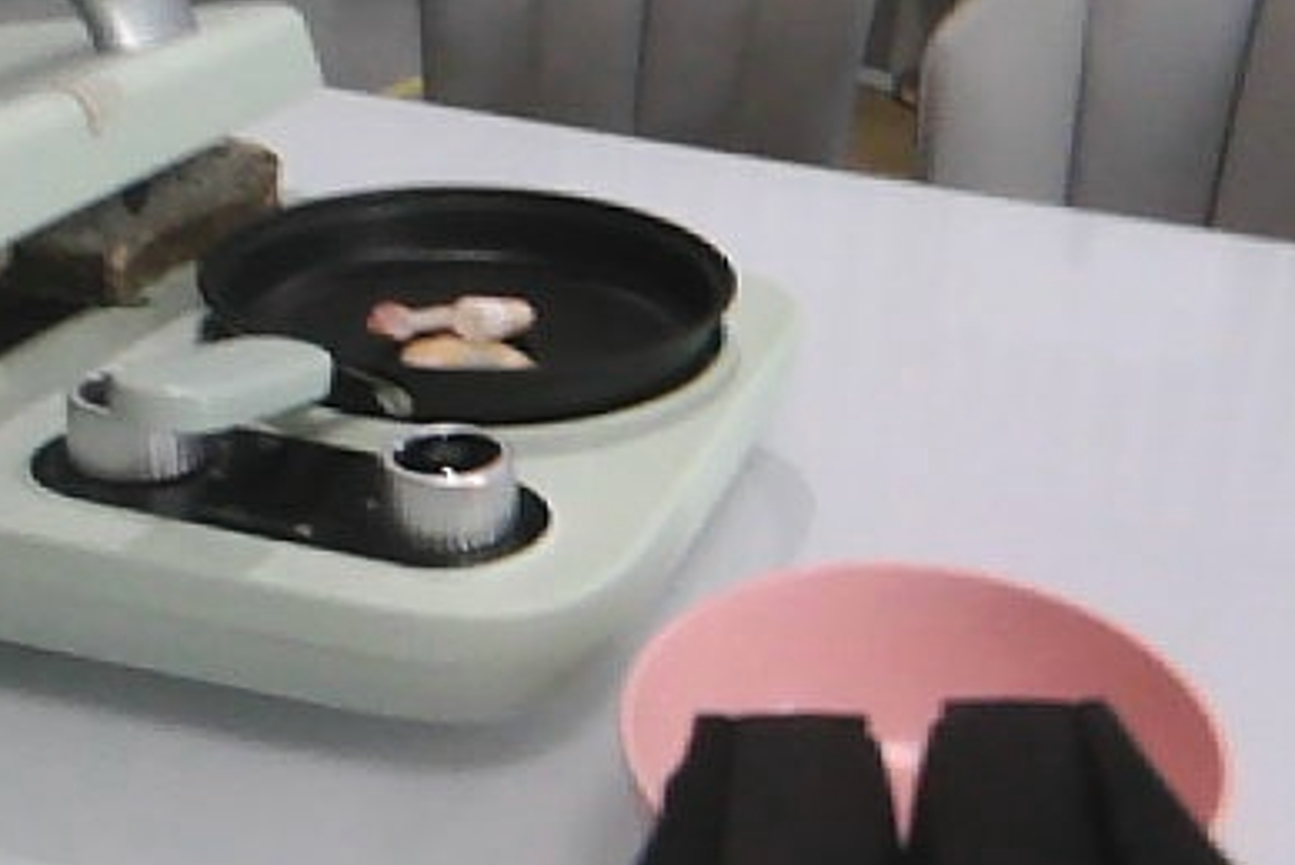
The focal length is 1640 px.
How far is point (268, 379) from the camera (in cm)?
39.6
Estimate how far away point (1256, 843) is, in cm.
42.4
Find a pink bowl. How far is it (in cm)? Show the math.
Pixel: (862, 639)
Endpoints: (629, 683), (1200, 700)
Span in the image = √((1200 − 629)² + (700 − 683)²) = 571 px
True span ≈ 12.9 cm
Depth = focal length × true span ÷ span in the image = 1640 × 12.9 ÷ 571 = 37.1 cm
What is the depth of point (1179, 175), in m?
1.350
